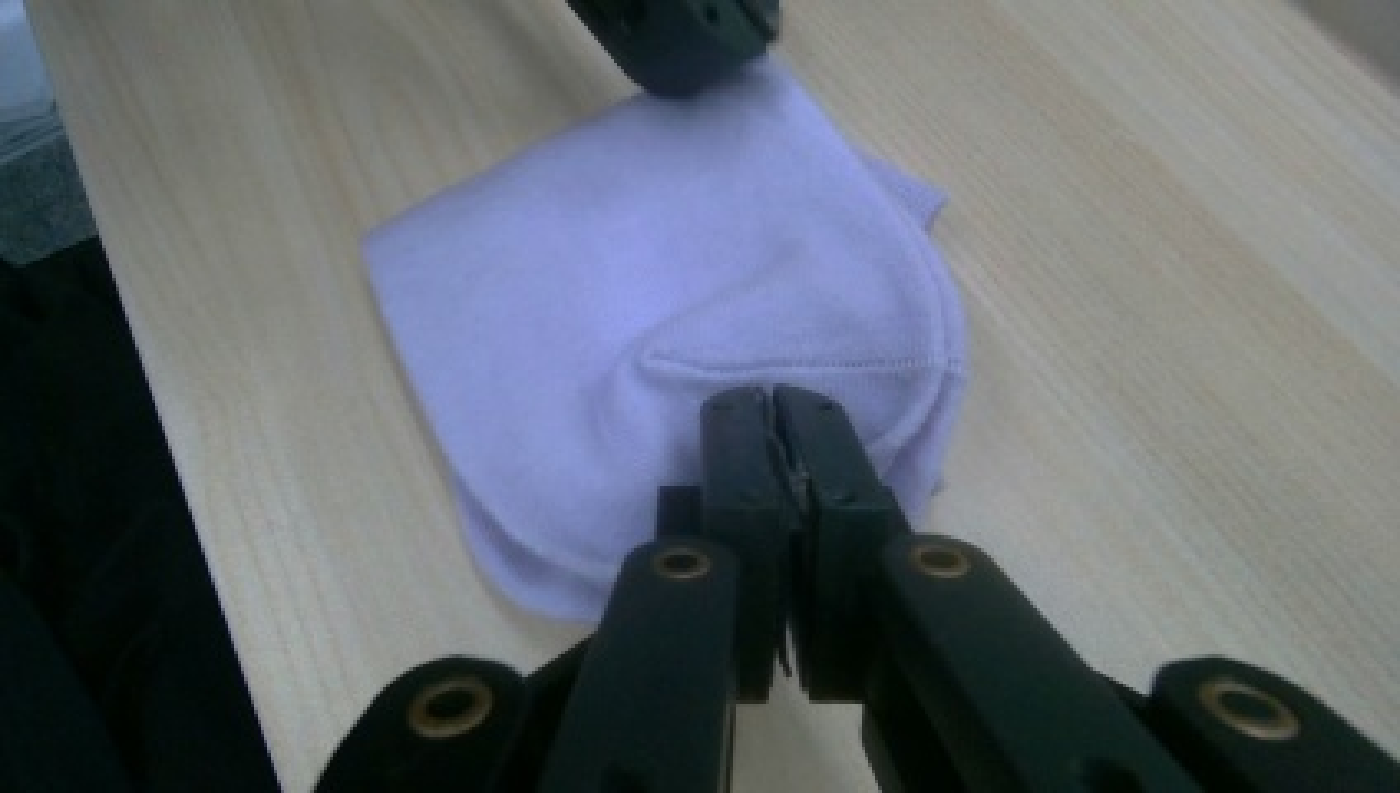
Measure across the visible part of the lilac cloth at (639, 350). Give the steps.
True size ≈ 7.8 cm
Edge pixels: (428, 413), (941, 262)
Size in pixels = sqrt((941 - 428)^2 + (413 - 262)^2) = 535 px
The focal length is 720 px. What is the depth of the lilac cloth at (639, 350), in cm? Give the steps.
Depth = focal length * true size / size in pixels = 720 * 7.8 / 535 = 10.5 cm
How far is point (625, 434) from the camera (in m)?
0.100
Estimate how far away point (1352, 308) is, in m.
0.127
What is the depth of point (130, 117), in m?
0.162
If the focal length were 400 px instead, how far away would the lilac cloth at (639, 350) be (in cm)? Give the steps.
Depth = focal length * true size / size in pixels = 400 * 7.8 / 535 = 5.8 cm
